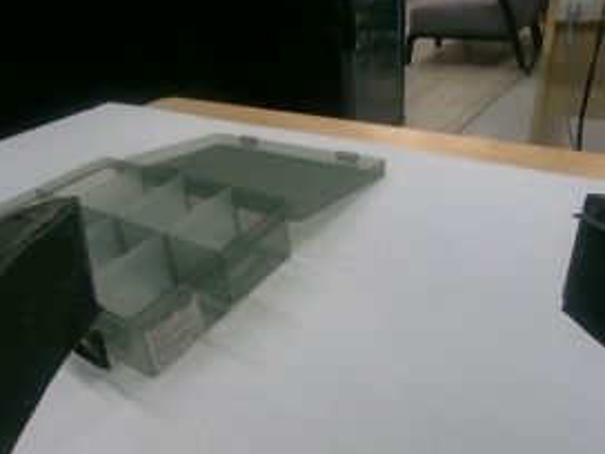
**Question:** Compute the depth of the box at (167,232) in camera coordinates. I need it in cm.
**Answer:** 28.8

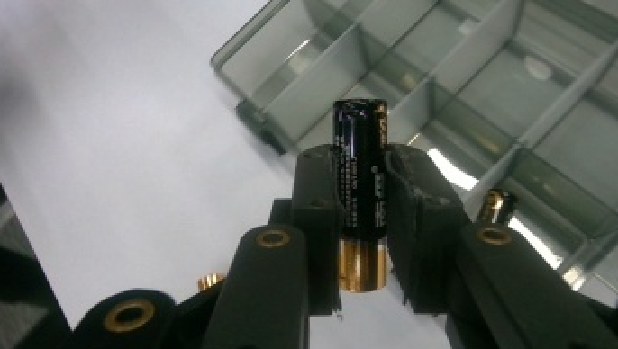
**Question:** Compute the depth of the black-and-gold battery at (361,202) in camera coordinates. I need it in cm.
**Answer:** 9.1

